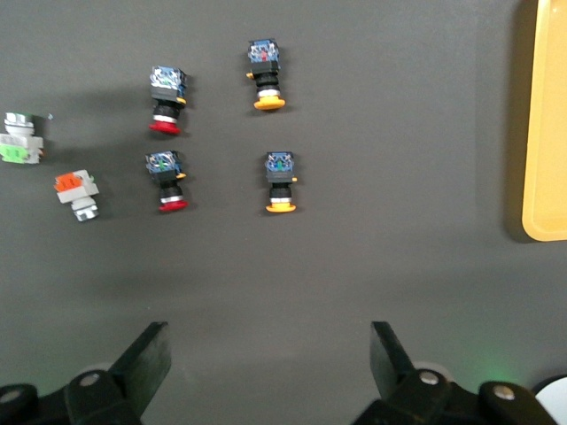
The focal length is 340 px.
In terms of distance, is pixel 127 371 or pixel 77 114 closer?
pixel 127 371

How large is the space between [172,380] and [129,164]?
13.40 inches

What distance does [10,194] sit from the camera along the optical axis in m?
0.473

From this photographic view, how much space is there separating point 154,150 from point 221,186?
3.98 inches

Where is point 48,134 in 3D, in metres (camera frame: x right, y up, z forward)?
(-0.319, 0.107, 0.456)

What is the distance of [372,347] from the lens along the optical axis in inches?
5.72

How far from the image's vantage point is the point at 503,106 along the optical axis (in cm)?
44.8

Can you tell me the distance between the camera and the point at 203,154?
1.522 ft

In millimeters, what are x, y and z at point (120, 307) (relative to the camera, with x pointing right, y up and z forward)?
(-248, -141, 510)

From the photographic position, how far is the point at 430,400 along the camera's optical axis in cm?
9.5

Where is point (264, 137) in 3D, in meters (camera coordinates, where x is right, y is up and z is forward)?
(-0.029, 0.102, 0.459)

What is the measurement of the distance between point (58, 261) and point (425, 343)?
22.15 inches

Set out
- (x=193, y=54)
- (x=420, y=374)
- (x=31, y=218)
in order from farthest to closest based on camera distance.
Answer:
(x=31, y=218) → (x=193, y=54) → (x=420, y=374)

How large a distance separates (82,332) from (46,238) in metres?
0.153

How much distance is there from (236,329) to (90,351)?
230mm

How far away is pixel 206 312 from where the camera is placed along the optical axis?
1.681 feet

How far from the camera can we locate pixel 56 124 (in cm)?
45.3

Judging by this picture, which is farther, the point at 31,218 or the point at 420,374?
the point at 31,218

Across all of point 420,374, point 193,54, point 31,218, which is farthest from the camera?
point 31,218

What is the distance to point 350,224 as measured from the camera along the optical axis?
1.591 feet

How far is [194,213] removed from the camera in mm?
481

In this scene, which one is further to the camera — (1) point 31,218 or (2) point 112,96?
(1) point 31,218

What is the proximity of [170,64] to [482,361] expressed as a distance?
2.075 feet
